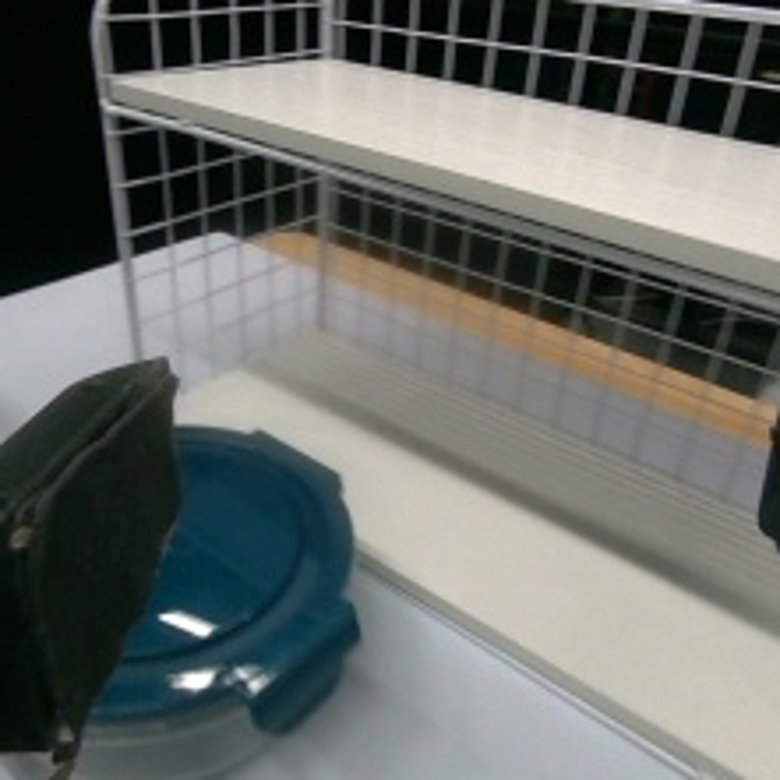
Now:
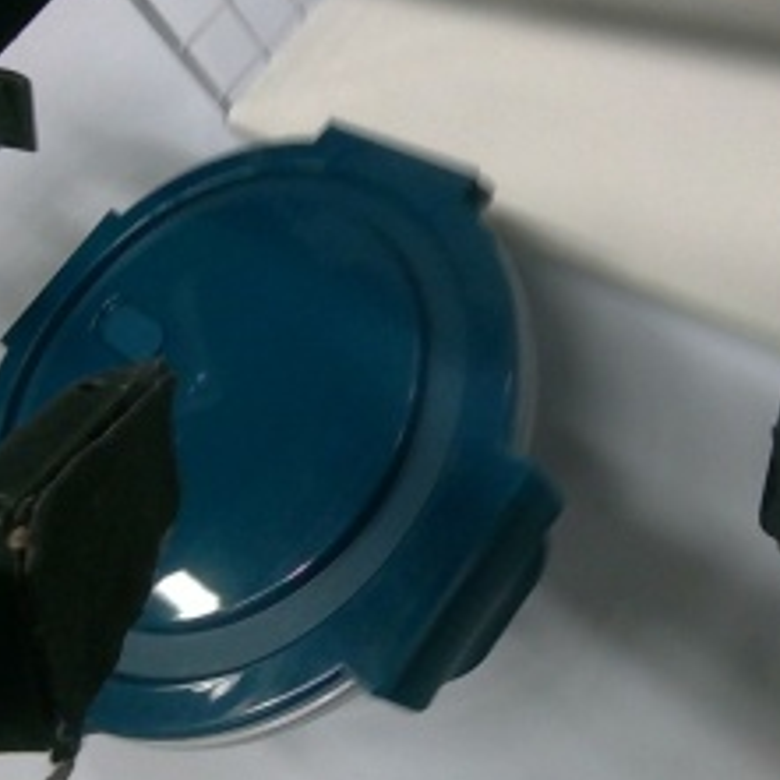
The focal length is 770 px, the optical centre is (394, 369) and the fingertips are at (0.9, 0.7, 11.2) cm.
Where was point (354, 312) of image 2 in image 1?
[260, 520]
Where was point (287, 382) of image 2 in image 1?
[211, 545]
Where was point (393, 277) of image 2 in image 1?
[285, 509]
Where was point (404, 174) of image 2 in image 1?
[298, 464]
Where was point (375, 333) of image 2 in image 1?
[272, 532]
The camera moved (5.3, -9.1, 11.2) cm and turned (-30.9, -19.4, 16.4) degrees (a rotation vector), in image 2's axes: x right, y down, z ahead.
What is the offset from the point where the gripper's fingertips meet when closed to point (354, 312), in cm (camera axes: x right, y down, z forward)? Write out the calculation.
Match in image 1: (260, 520)
Lens distortion: small
Corrected for the turn = (260, 520) rotated by (30.9, 19.4, -16.4) degrees = (513, 87)
Parallax in y = 87 - 312 = -225 px
Pixels from centre = 87 - 369 = -282 px
Depth = (focal length * move down - pixels from centre * move ahead) / parallax = (770 * (-9.1) - (-282) * 11.2) / (-225) = (-7007 - (-3158.4)) / (-225) = -3848.6 / (-225) = 17.1 cm
Right of the camera = (x - centre x) * depth / focal length = (354 - 394) * 17.1 / 770 = -0.9 cm
Down from the camera = (y - centre y) * depth / focal length = (312 - 369) * 17.1 / 770 = -1.3 cm
Offset = (right, down, depth) - fingertips = (-0.9, -1.3, 17.1) - (0.9, 0.7, 11.2) = (-1.8, -2.0, 5.9) cm
Between the fingers? no
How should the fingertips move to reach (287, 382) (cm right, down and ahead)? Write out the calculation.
Match in image 1: (211, 545)
Lens distortion: small
Corrected for the turn = (211, 545) rotated by (30.9, 19.4, -16.4) degrees = (473, 128)
Parallax in y = 128 - 382 = -254 px
Pixels from centre = 128 - 369 = -241 px
Depth = (focal length * move down - pixels from centre * move ahead) / parallax = (770 * (-9.1) - (-241) * 11.2) / (-254) = (-7007 - (-2699.2)) / (-254) = -4307.8 / (-254) = 17.0 cm
Right of the camera = (x - centre x) * depth / focal length = (287 - 394) * 17.0 / 770 = -2.4 cm
Down from the camera = (y - centre y) * depth / focal length = (382 - 369) * 17.0 / 770 = 0.3 cm
Offset = (right, down, depth) - fingertips = (-2.4, 0.3, 17.0) - (0.9, 0.7, 11.2) = (-3.3, -0.4, 5.8) cm
Between the fingers? no
